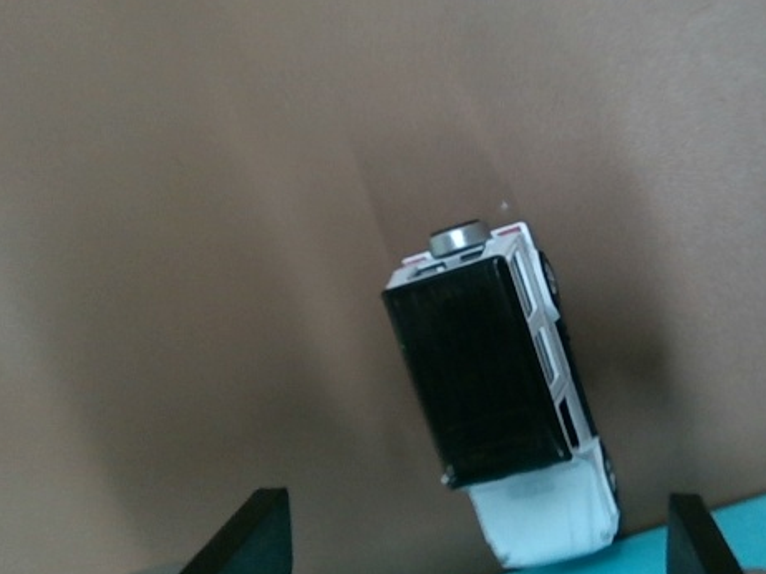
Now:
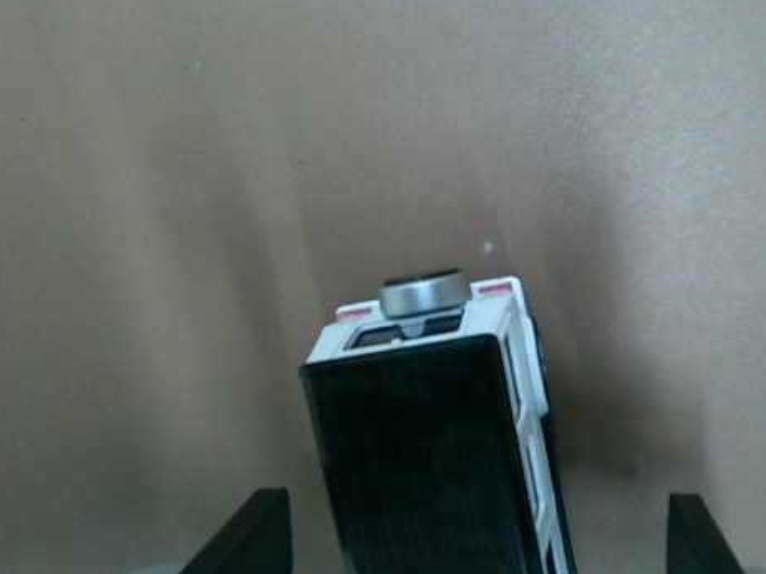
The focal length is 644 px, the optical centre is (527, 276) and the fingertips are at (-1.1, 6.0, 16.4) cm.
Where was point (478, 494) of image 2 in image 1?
[505, 364]
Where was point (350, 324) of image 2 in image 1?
[412, 266]
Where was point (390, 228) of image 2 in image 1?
[433, 200]
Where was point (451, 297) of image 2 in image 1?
[475, 238]
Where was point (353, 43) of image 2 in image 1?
[391, 72]
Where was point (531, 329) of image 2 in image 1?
[537, 257]
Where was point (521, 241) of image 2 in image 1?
[528, 199]
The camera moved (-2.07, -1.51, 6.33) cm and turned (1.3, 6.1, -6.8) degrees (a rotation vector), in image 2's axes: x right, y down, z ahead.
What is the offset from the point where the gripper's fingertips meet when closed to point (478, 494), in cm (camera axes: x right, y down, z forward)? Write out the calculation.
Same point in image 1: (505, 364)
Lens distortion: small
With the camera's turn undone = (505, 364) rotated by (-1.3, -6.1, 6.8) degrees = (424, 373)
Shift in y = 373 − 494 = -121 px
Pixels from centre = 373 − 276 = 97 px
Depth = (focal length × move down − pixels from centre × move ahead) / shift = (644 × (-1.51) − 97 × 6.33) / (-121) = (-972.44 − 614.01) / (-121) = -1586.45 / (-121) = 13.1 cm
Right of the camera = (x − centre x) × depth / focal length = (478 − 527) × 13.1 / 644 = -1.0 cm
Down from the camera = (y − centre y) × depth / focal length = (494 − 276) × 13.1 / 644 = 4.4 cm
Offset = (right, down, depth) − fingertips = (-1.0, 4.4, 13.1) − (-1.1, 6.0, 16.4) = (0.1, -1.6, -3.3) cm
Between the fingers? no
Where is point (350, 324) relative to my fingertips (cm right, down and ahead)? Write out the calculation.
Same point in image 1: (412, 266)
Lens distortion: small
With the camera's turn undone = (412, 266) rotated by (-1.3, -6.1, 6.8) degrees = (341, 263)
Shift in y = 263 − 324 = -61 px
Pixels from centre = 263 − 276 = -13 px
Depth = (focal length × move down − pixels from centre × move ahead) / shift = (644 × (-1.51) − (-13) × 6.33) / (-61) = (-972.44 − (-82.29)) / (-61) = -890.15 / (-61) = 14.6 cm
Right of the camera = (x − centre x) × depth / focal length = (350 − 527) × 14.6 / 644 = -4.0 cm
Down from the camera = (y − centre y) × depth / focal length = (324 − 276) × 14.6 / 644 = 1.1 cm
Offset = (right, down, depth) − fingertips = (-4.0, 1.1, 14.6) − (-1.1, 6.0, 16.4) = (-2.9, -4.9, -1.8) cm
Between the fingers? no
